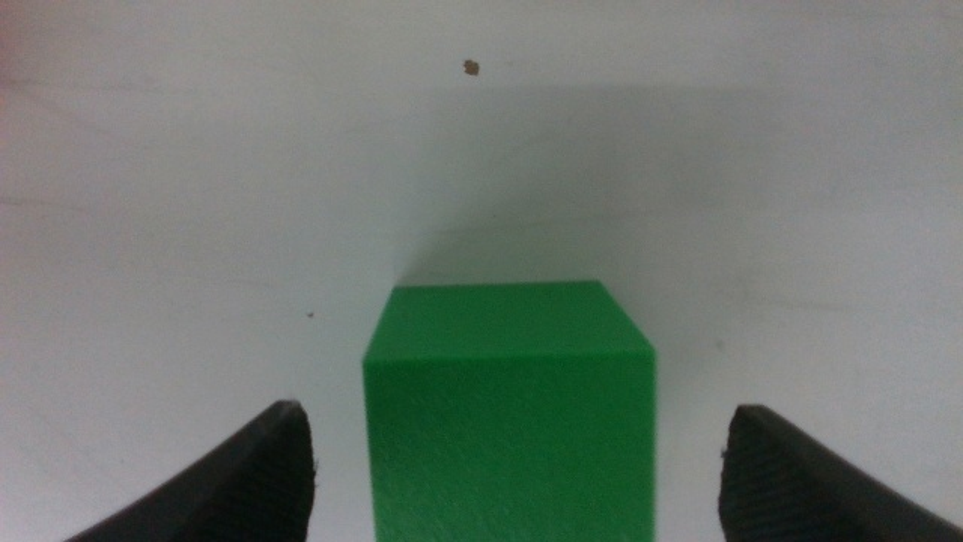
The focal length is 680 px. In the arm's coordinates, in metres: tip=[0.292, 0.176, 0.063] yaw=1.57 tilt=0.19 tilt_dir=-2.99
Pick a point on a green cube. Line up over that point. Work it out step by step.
Green cube: at (509, 407)
Where the gripper would land: (519, 447)
Offset right in the picture ~ -0.002 m
Offset up in the picture ~ 0.007 m
Picture right, in the arm's axes = (cos(yaw), sin(yaw)) = (cos(1.57), sin(1.57)) = (0.001, 1.000)
Picture up, in the arm's axes = (-sin(yaw), cos(yaw)) = (-1.000, 0.001)
Move = offset right * picture right + offset up * picture up = -0.002 * (0.001, 1.000) + 0.007 * (-1.000, 0.001) = (-0.007, -0.002) m
Goal = tip + move = (0.292, 0.176) + (-0.007, -0.002) = (0.285, 0.174) m
Length of the move = sqrt((-0.007)**2 + (-0.002)**2) = 0.007 m
Lined up already (within 0.02 m)? 0.007 < 0.02, so yes
